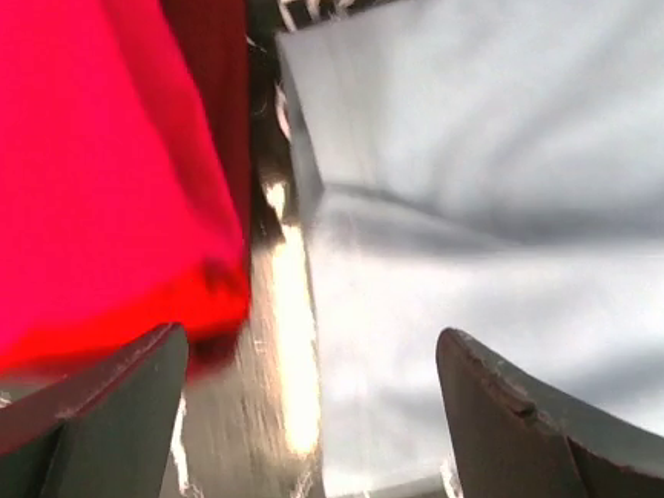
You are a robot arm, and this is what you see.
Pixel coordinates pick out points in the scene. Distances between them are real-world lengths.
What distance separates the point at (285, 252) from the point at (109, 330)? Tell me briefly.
Just about 8.4 cm.

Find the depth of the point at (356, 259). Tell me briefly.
Somewhere near 25.6 cm.

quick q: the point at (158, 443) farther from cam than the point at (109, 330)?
no

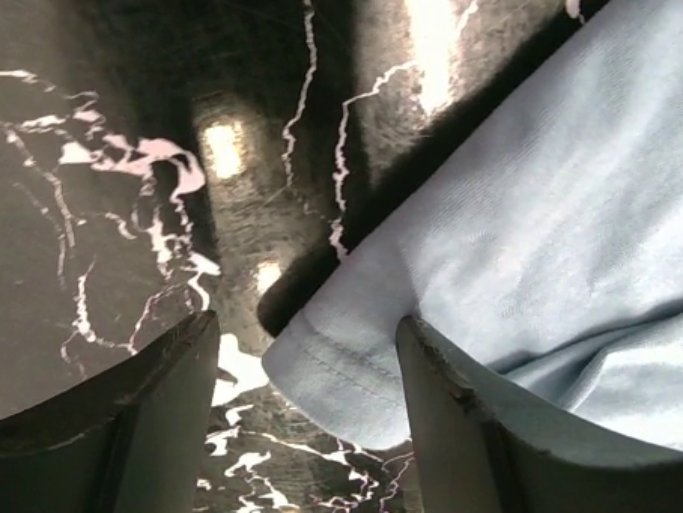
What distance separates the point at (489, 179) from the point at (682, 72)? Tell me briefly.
Just about 4.3 cm.

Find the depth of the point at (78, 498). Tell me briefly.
Somewhere near 6.4 cm.

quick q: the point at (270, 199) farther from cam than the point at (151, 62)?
yes

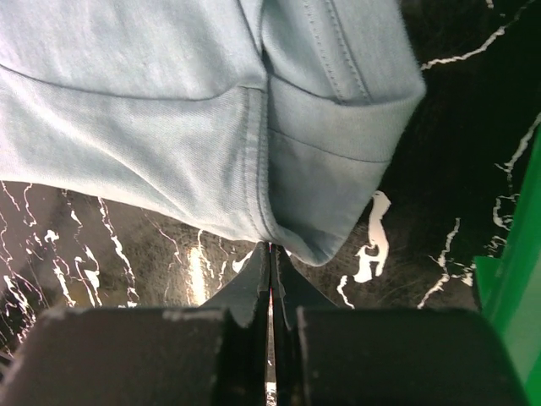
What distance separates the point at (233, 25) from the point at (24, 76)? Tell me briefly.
Just about 12.5 cm.

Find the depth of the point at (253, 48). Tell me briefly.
Somewhere near 12.4 cm.

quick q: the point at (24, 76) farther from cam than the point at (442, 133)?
yes

